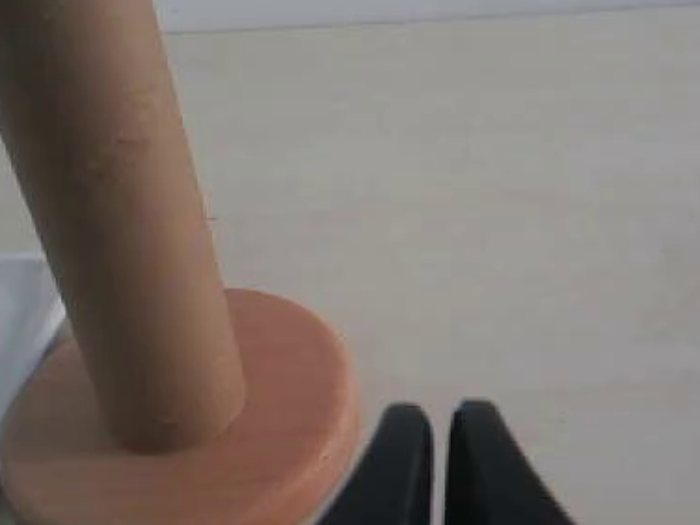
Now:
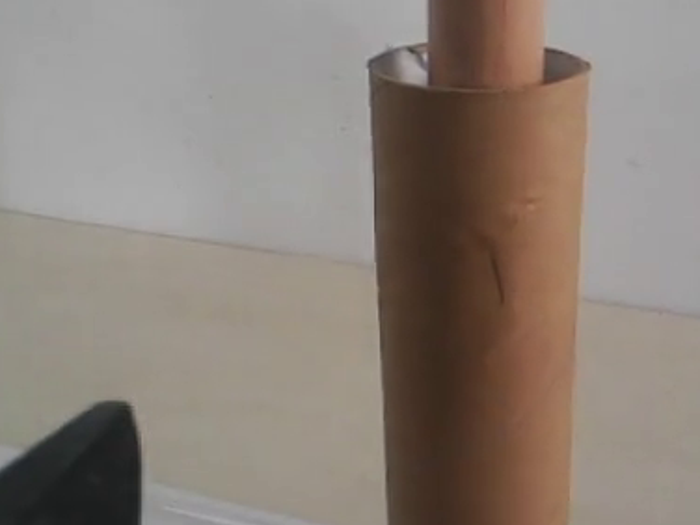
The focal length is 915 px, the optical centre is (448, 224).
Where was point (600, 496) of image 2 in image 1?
[273, 175]
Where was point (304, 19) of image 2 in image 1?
out of view
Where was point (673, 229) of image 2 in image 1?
out of view
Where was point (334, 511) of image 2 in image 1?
[12, 244]
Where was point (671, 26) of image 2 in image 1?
out of view
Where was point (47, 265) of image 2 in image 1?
out of view
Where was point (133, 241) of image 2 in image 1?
out of view
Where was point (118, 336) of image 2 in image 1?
out of view
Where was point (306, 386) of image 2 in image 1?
out of view
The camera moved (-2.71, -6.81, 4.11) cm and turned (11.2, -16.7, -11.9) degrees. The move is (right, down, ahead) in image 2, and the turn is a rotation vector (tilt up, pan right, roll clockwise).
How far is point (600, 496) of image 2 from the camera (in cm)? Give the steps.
Match in image 1: (273, 175)
Lens distortion: small
With the camera's turn undone = (273, 175) rotated by (-11.2, 16.7, 11.9) degrees = (536, 347)
Parallax in y = 347 - 496 = -149 px
Pixels from centre = 347 - 224 = 123 px
Depth = (focal length * move down - pixels from centre * move ahead) / parallax = (915 * (-6.81) - 123 * 4.11) / (-149) = (-6231.15 - 505.53) / (-149) = -6736.68 / (-149) = 45.2 cm
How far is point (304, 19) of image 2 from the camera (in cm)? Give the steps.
Match in image 1: out of view, so can't triangulate
Depth by eye: about 63.3 cm
